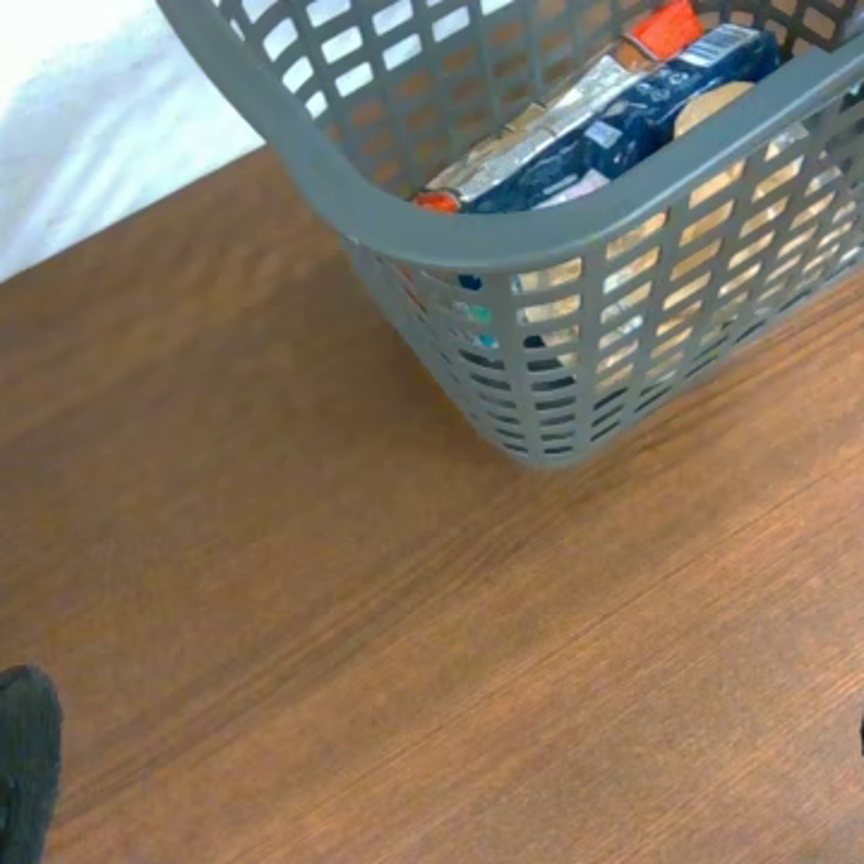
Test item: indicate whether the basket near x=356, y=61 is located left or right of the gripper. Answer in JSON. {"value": "left"}
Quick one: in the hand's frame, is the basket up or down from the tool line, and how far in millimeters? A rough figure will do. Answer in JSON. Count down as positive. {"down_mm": -68}
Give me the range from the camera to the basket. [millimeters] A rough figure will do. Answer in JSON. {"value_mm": 453}
